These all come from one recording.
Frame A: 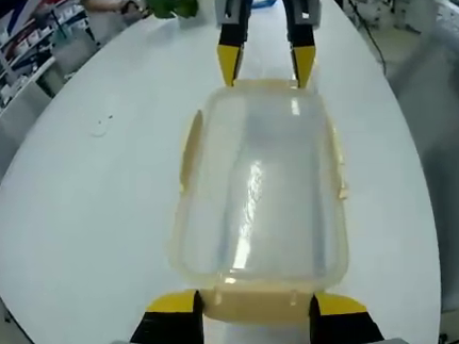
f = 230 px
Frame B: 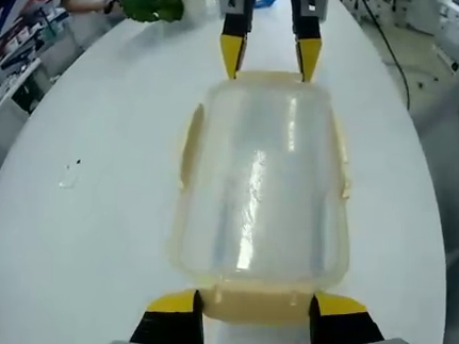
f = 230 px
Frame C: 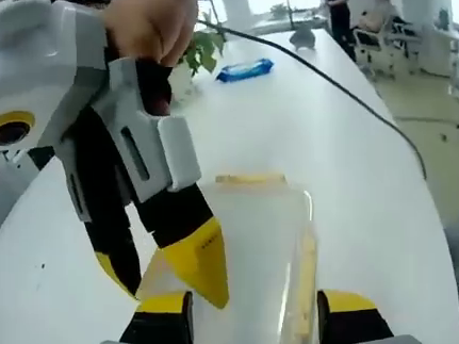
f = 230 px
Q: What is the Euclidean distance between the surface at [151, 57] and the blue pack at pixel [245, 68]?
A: 62.9 cm.
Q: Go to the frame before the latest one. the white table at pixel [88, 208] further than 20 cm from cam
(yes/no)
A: Yes.
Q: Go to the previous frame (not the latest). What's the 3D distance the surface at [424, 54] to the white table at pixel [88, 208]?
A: 309.0 cm.
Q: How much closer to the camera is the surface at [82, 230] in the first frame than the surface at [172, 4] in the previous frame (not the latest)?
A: 23.7 cm.
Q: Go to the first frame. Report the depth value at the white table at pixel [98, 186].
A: 34.3 cm.
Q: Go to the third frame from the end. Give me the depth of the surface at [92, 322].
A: 21.3 cm.
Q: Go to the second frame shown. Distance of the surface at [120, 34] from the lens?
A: 82.9 cm.
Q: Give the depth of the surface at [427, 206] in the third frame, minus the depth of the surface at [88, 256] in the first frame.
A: -8.9 cm.
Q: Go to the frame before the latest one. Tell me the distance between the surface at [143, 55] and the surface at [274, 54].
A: 38.4 cm.
